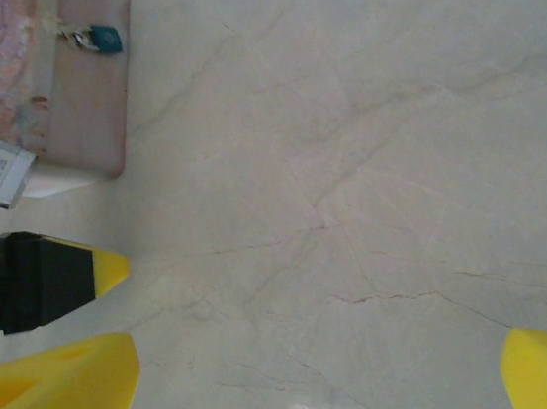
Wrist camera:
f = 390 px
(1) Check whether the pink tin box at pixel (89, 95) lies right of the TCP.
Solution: no
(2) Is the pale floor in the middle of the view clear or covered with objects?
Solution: Clear of objects
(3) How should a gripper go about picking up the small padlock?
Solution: Grip it gently by its body, and check first whether it is fastened to the box, so the box isn't dragged along.
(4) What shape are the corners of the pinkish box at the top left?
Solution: Rounded
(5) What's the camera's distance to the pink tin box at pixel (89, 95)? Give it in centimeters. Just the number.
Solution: 35.8
